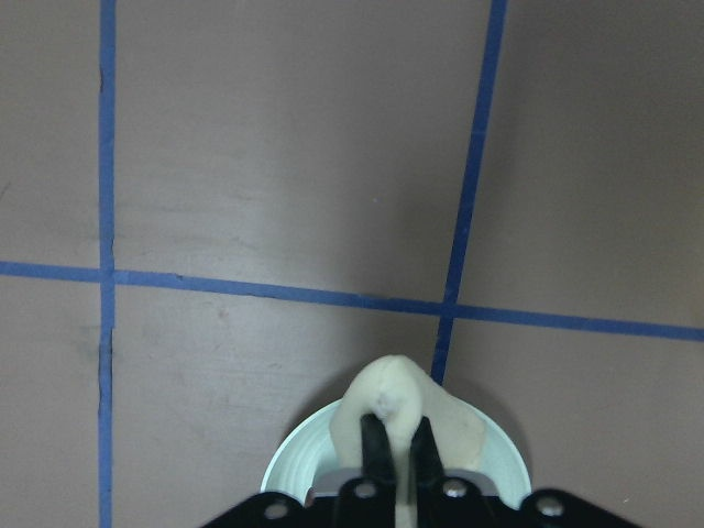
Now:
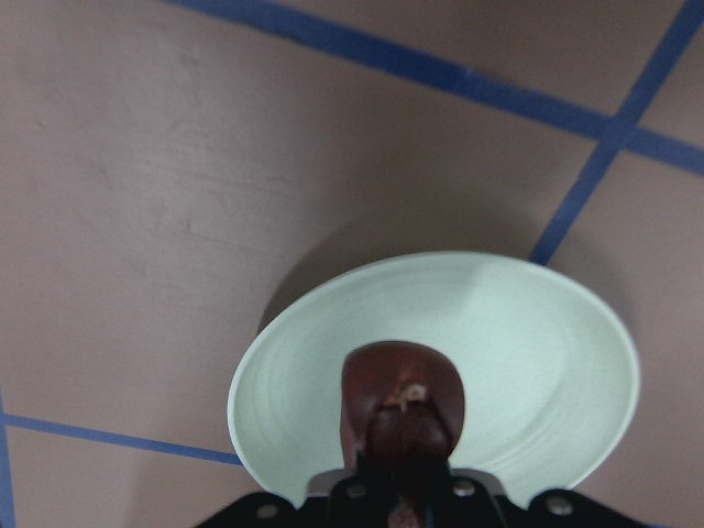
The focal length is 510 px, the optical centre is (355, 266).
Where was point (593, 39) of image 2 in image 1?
[415, 270]
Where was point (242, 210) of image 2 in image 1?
[257, 386]
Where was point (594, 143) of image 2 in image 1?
[438, 317]
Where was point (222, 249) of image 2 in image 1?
[248, 412]
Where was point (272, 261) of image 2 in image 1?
[277, 415]
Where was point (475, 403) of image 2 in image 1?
hidden
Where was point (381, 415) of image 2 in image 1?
moved
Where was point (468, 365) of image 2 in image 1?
hidden
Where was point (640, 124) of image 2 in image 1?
[458, 303]
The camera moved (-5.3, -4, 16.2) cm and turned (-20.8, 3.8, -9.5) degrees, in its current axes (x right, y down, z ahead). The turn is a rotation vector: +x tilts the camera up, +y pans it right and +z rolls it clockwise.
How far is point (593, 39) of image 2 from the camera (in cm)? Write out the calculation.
In image 1: (415, 270)
Lens distortion: small
Corrected for the turn = (415, 270) rotated by (20.8, -3.8, 9.5) degrees = (398, 86)
Parallax in x = 398 - 593 = -195 px
Pixels from centre = 398 - 355 = 43 px
Depth = (focal length * move right - pixels from centre * move ahead) / parallax = (510 * (-5.3) - 43 * 16.2) / (-195) = (-2703 - 696.6) / (-195) = -3399.6 / (-195) = 17.4 cm
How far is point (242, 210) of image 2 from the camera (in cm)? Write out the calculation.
In image 1: (257, 386)
Lens distortion: small
Corrected for the turn = (257, 386) rotated by (20.8, -3.8, 9.5) degrees = (220, 179)
Parallax in y = 179 - 210 = -31 px
Pixels from centre = 179 - 266 = -87 px
Depth = (focal length * move down - pixels from centre * move ahead) / parallax = (510 * (-4) - (-87) * 16.2) / (-31) = (-2040 - (-1409.4)) / (-31) = -630.6 / (-31) = 20.3 cm
